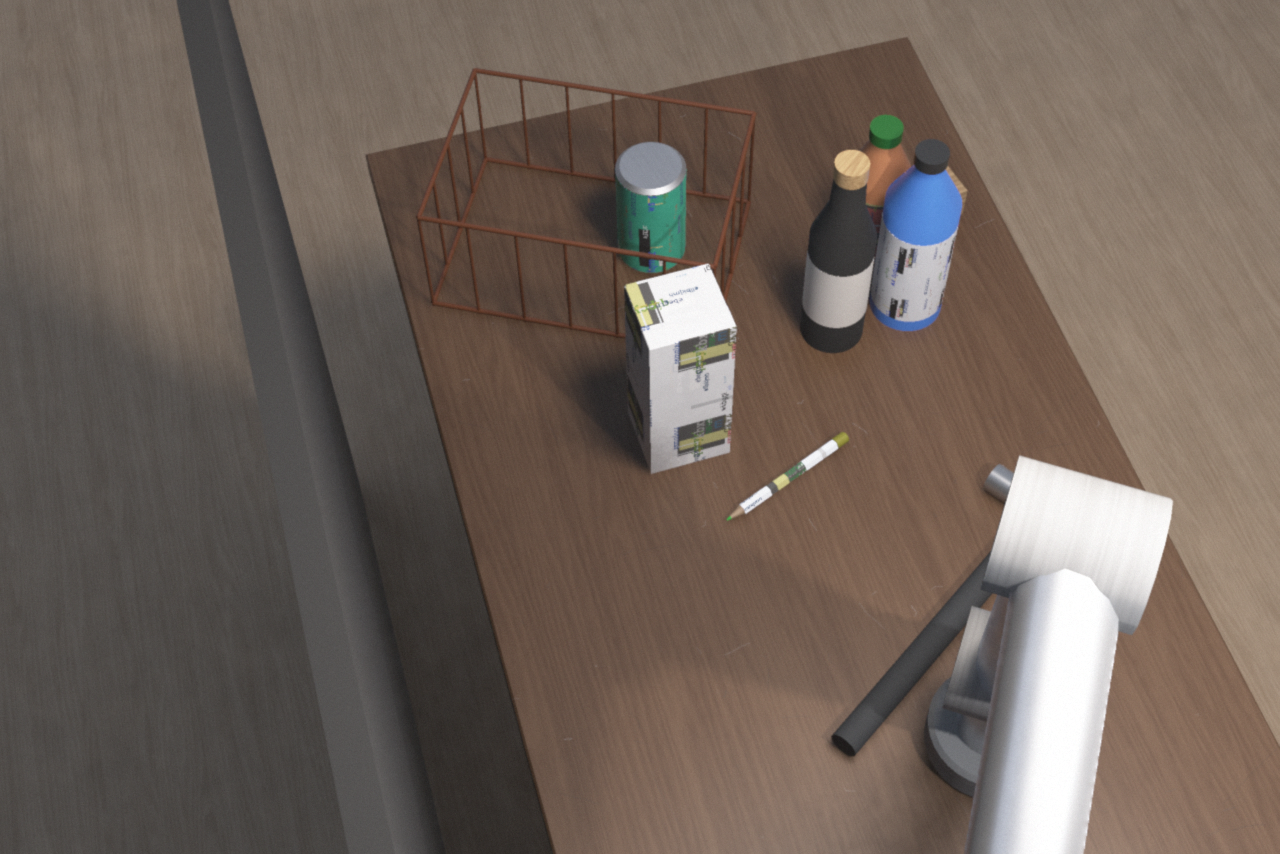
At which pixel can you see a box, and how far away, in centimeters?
[679,367], 147.8 centimeters

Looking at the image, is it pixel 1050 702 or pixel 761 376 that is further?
pixel 761 376

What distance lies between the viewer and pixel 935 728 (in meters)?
1.42

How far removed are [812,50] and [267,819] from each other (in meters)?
1.43

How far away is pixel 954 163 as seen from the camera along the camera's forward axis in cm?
180.5

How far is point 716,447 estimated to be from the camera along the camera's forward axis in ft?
5.25

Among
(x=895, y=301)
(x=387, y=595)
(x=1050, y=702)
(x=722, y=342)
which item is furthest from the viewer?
(x=387, y=595)

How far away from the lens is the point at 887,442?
5.308ft

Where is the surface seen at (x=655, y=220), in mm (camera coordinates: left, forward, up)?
(-14, 1660, 193)

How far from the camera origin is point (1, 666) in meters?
2.17

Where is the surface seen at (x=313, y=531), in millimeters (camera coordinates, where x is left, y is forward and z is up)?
(165, 900, -53)

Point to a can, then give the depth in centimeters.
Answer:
(651,204), 164.1 centimeters

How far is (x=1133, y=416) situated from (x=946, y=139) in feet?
2.28

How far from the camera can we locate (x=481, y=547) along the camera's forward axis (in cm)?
156.2

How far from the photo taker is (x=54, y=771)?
6.883 feet

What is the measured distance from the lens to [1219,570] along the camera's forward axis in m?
2.23

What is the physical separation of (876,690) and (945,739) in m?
0.07

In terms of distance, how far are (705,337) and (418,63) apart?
56.30 inches
